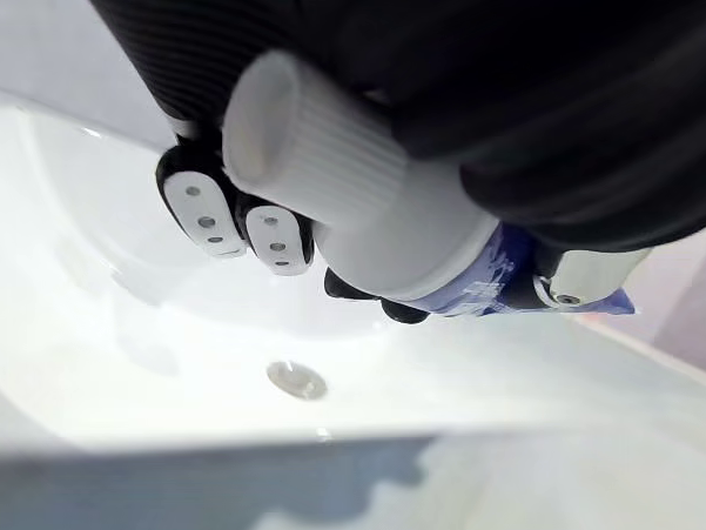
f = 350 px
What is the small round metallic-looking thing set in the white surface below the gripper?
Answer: It looks like the drain or overflow fitting of a white basin.
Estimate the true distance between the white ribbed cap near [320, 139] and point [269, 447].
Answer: Approx. 12.4 cm.
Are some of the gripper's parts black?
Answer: Yes, some of the gripper's parts are black.
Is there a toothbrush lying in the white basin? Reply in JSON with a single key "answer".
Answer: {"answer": "no"}
